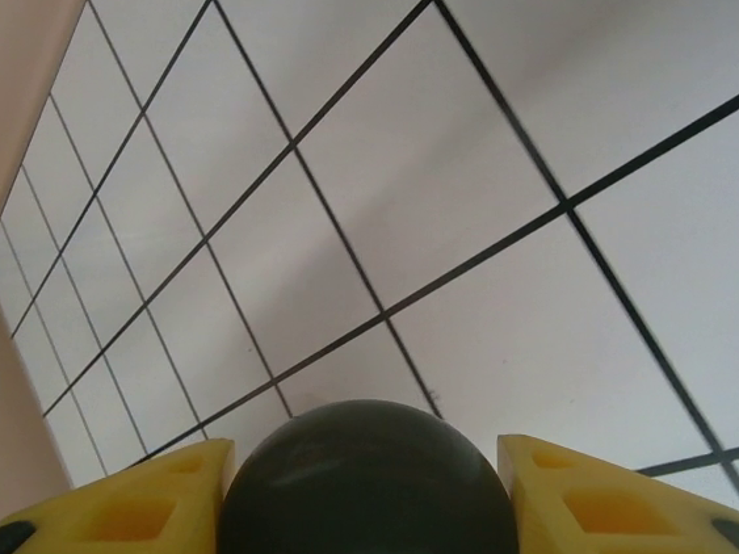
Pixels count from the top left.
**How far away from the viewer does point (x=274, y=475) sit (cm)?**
Somewhere near 8.2 centimetres.

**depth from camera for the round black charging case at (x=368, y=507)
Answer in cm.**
7.8 centimetres from the camera.

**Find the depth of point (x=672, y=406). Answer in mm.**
It's about 184 millimetres away.

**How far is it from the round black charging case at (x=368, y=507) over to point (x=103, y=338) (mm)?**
roughly 434 millimetres

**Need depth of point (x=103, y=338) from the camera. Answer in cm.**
Estimated at 44.4 centimetres.

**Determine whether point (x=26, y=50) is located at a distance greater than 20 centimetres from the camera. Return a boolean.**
true

